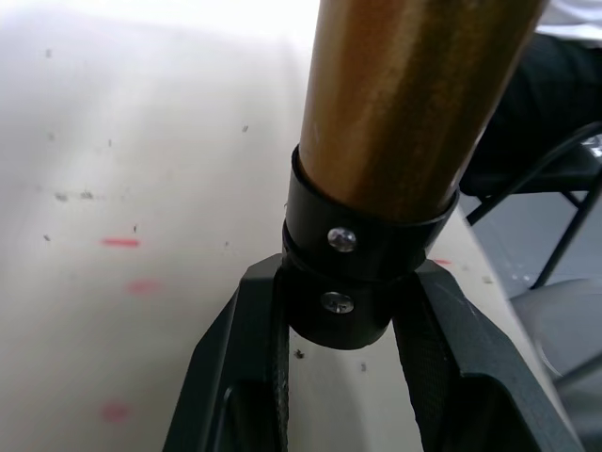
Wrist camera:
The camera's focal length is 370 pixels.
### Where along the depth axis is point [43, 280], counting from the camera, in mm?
105

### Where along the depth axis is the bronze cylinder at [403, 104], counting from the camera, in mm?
53

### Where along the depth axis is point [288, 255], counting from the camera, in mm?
76

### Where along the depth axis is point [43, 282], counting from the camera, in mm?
104

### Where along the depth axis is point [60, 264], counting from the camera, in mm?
110

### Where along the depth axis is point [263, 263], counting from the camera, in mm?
85

